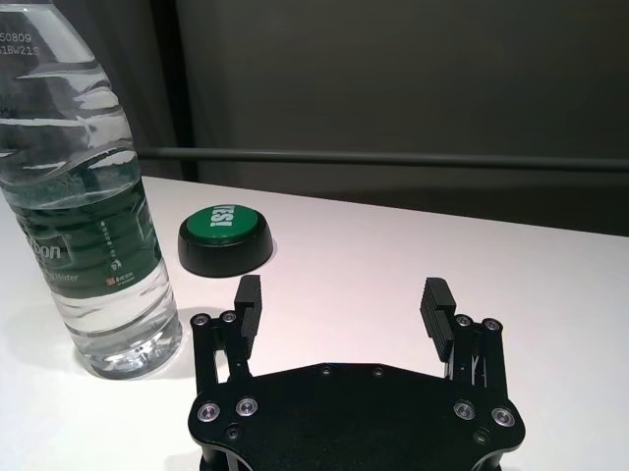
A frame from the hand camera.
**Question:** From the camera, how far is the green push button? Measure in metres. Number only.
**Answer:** 0.323

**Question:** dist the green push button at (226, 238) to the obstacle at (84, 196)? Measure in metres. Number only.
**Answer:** 0.155

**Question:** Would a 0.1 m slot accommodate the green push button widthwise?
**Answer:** Yes

